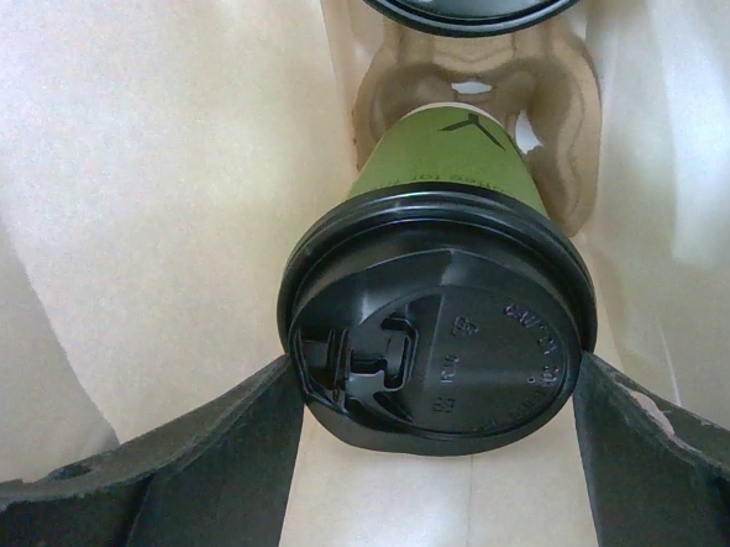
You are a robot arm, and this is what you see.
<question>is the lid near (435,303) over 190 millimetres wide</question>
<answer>No</answer>
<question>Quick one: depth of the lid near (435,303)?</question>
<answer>Around 127 millimetres</answer>
